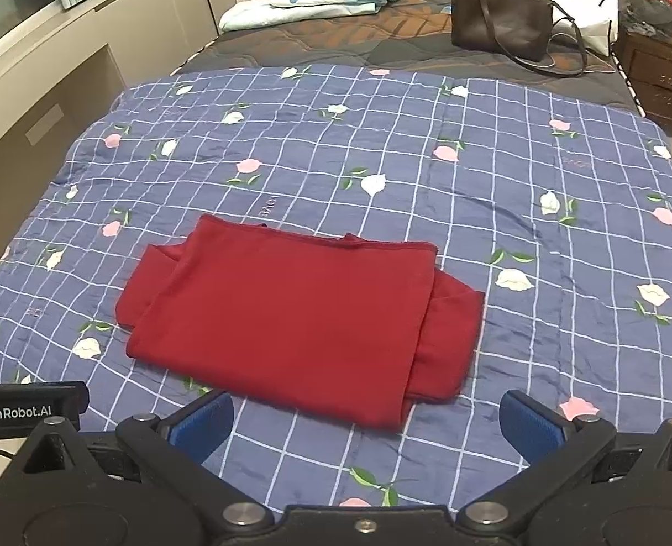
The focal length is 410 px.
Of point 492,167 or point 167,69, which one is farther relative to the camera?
point 167,69

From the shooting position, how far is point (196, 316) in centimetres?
57.5

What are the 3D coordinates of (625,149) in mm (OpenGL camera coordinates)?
(595, 268, -675)

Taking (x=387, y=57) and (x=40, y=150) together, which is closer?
(x=387, y=57)

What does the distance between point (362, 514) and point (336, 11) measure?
164.8 centimetres

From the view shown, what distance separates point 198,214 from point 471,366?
54.9 cm

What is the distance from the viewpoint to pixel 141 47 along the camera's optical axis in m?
1.591

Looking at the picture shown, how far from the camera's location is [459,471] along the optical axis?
407mm

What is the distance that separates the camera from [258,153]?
0.819 meters

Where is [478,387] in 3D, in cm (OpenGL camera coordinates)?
(17.3, -14.0, -46.9)

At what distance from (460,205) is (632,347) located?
35.5cm

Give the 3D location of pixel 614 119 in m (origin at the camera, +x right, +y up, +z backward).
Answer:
(0.625, 0.364, -0.736)

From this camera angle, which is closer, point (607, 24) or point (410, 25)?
point (607, 24)

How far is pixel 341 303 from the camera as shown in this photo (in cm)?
56.3

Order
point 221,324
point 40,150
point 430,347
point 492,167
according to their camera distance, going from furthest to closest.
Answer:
1. point 40,150
2. point 492,167
3. point 221,324
4. point 430,347

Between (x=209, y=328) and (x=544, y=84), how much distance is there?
38.42 inches

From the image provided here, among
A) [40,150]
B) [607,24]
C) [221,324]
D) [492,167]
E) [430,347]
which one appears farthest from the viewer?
[40,150]

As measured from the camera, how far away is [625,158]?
66.1 cm

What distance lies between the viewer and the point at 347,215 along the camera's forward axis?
680 mm

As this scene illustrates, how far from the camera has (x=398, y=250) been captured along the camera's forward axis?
58.8cm

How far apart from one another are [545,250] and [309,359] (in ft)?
1.270

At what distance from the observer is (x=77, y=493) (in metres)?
0.053

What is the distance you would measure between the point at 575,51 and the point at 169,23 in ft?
6.020
